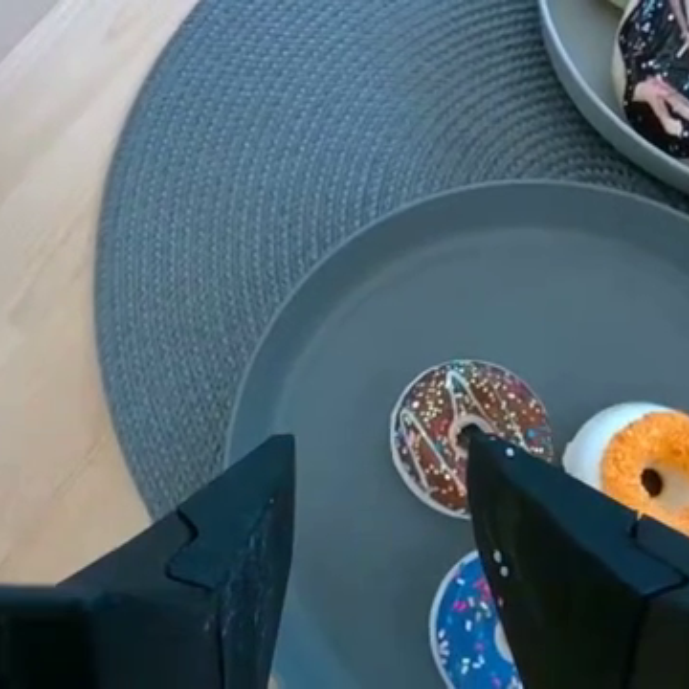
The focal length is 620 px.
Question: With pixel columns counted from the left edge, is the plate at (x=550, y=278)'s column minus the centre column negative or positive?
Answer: Positive

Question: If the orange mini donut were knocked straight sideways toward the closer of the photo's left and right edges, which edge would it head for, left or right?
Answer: Right

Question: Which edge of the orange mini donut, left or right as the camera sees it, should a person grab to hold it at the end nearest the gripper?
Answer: Left

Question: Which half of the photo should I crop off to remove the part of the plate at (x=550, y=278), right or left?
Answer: Right

